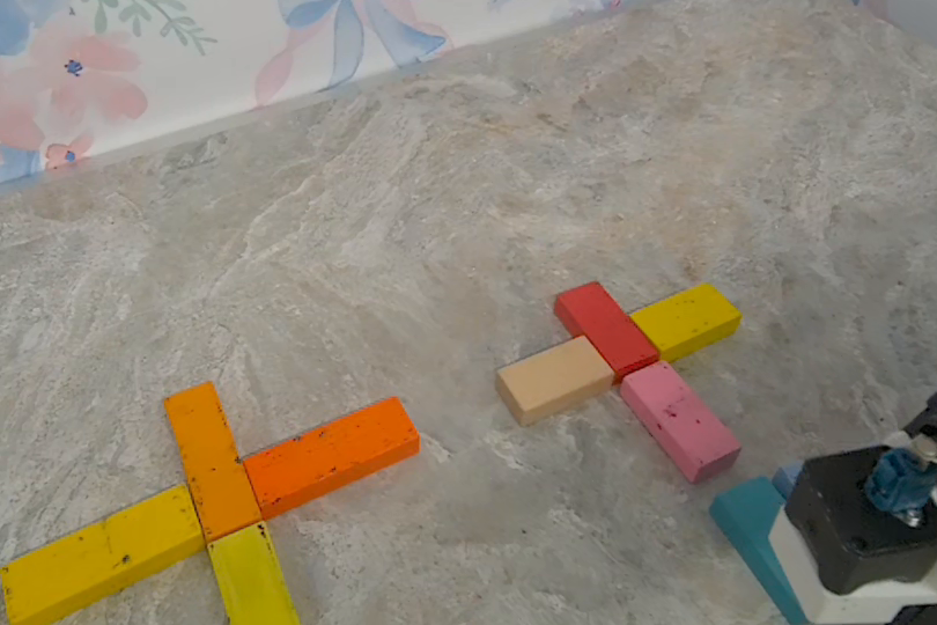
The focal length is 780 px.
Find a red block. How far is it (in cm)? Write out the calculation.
Pixel: (591, 313)
Opposite edges: (569, 290), (638, 368)
Apparent span = sqrt((638 - 569)**2 + (368 - 290)**2) = 104 px
Actual span ~ 5.9 cm
Depth = focal length * actual span / apparent span = 780 * 5.9 / 104 = 44.2 cm
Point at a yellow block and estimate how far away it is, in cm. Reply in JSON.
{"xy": [113, 554], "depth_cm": 36.3}
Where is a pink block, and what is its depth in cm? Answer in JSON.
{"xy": [692, 433], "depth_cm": 40.5}
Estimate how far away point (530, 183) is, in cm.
57.2
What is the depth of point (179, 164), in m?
0.593
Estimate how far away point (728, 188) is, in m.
0.565
